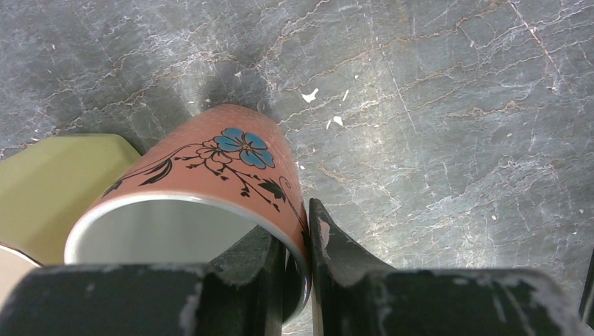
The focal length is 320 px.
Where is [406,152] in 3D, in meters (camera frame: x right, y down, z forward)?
(0.078, -0.011, 0.224)

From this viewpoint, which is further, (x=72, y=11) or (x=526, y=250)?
(x=526, y=250)

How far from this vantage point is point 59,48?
183 millimetres

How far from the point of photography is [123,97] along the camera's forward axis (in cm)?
19.9

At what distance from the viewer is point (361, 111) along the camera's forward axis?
0.21 meters

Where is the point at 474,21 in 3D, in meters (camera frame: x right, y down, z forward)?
(0.104, -0.086, 0.182)

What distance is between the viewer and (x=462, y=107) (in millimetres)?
208

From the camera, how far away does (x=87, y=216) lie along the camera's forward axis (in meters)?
0.09

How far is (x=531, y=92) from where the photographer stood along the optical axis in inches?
8.04

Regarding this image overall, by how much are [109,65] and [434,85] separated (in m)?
0.20

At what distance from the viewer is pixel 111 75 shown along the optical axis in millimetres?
192

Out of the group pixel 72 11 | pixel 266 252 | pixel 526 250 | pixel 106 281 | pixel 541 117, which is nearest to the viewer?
pixel 106 281

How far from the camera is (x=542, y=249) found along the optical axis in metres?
0.28

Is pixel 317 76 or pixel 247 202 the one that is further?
pixel 317 76

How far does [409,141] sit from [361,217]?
0.07 m

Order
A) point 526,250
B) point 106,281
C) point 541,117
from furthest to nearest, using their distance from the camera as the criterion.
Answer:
point 526,250
point 541,117
point 106,281

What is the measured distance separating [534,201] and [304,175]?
7.31 inches

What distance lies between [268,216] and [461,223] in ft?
0.71

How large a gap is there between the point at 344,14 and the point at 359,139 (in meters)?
0.08

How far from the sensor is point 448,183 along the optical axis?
0.780 ft

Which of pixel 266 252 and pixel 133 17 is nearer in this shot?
pixel 266 252

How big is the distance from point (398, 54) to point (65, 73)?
20.1 centimetres

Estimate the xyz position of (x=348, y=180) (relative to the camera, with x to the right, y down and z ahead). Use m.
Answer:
(0.038, 0.009, 0.234)
